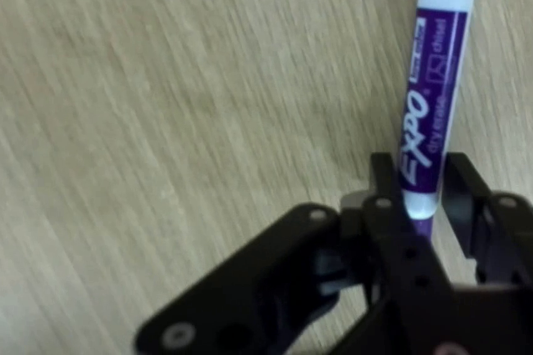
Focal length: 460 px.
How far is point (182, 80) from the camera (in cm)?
16.3
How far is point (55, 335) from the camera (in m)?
0.194
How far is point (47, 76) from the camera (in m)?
0.162
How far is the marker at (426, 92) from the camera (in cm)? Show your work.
Real span ~ 1.6 cm
Edges: (406, 90), (455, 96)
Span in the image = sqrt((455 - 406)**2 + (96 - 90)**2) = 49 px
Distance = focal length * real span / span in the image = 460 * 1.6 / 49 = 15.0 cm
